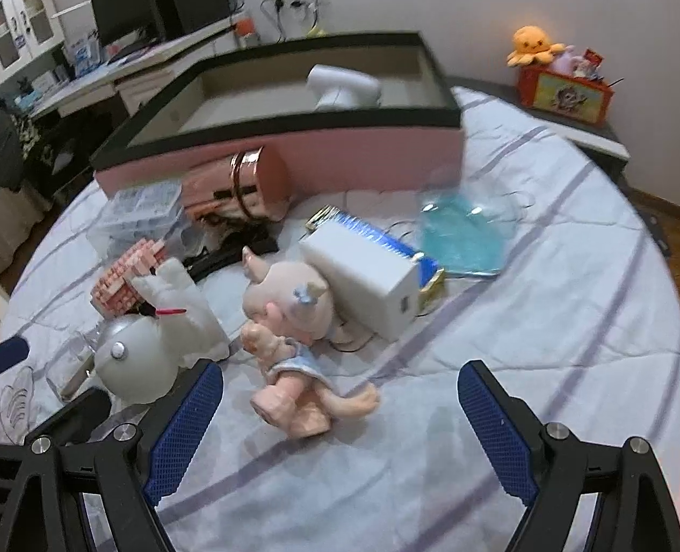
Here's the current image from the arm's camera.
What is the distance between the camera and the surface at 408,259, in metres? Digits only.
0.131
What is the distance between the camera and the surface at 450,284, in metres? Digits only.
0.163
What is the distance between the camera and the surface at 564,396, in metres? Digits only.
0.117
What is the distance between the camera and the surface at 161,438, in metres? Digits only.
0.067
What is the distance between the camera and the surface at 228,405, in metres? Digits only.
0.138
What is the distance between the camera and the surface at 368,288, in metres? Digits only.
0.127
